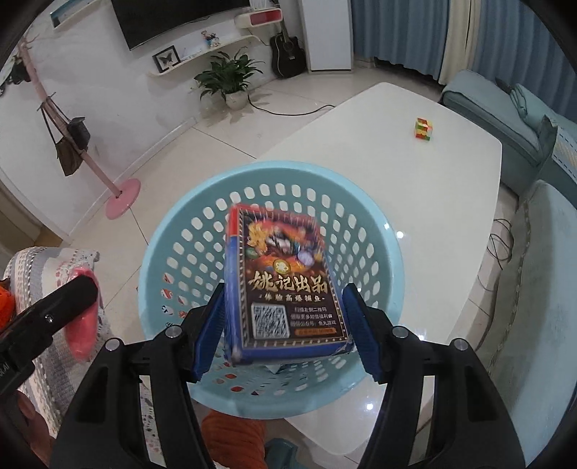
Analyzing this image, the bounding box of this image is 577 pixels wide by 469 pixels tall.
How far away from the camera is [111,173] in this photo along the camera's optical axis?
1.311 m

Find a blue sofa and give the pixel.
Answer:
[534, 253]

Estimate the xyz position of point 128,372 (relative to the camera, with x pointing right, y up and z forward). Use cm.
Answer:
(-5.4, -4.6, 4.9)

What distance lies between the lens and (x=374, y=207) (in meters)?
0.210

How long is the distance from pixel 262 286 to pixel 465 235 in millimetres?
553

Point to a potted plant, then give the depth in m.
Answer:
[231, 79], 1.355 m

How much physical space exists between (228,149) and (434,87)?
222.5cm

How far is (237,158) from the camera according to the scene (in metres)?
1.293

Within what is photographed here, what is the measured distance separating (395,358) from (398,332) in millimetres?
12

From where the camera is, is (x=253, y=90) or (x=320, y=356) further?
(x=253, y=90)

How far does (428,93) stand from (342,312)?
243.1cm

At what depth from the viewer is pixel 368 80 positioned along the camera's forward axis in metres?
1.714

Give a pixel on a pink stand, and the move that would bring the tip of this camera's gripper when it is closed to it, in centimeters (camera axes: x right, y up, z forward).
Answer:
[123, 198], offset (-121.4, 29.8, 115.0)

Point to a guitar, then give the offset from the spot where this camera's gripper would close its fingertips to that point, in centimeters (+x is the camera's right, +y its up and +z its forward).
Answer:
(287, 54), offset (-1.8, 186.0, 157.6)

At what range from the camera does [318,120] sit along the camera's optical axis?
0.707 metres

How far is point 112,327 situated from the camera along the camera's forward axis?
84.5 centimetres

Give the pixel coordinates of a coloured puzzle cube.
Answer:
(424, 130)

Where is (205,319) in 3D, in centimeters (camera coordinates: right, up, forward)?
(-3.3, -3.4, 8.0)

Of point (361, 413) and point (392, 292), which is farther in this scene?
point (361, 413)

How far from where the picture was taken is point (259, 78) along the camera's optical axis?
1791 mm

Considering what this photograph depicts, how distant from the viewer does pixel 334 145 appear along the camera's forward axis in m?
0.626
